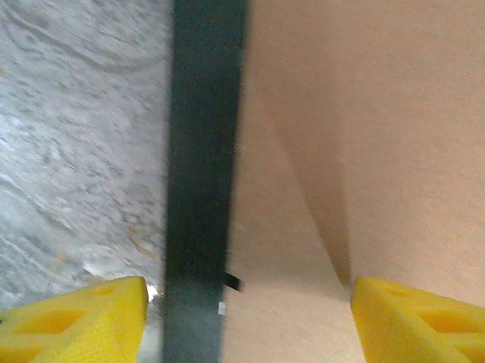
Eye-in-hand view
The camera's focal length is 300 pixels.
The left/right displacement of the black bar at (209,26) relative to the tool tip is 1.3 cm left.
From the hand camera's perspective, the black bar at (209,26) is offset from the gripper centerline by 7.6 cm up.
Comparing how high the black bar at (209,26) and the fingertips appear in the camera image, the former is higher.
